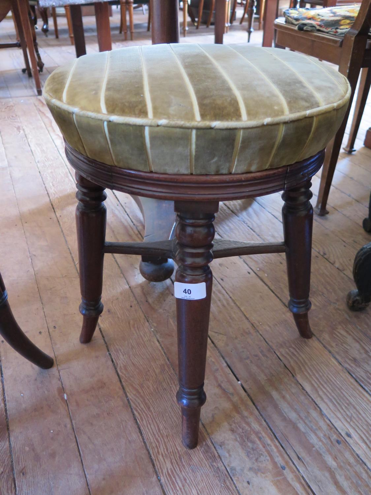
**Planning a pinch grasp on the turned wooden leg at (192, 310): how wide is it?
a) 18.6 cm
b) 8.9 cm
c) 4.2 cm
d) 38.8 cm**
c)

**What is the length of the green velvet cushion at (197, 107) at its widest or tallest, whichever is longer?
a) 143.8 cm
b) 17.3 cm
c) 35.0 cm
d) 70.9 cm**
c)

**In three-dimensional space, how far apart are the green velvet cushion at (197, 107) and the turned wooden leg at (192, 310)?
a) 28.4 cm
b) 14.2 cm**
a)

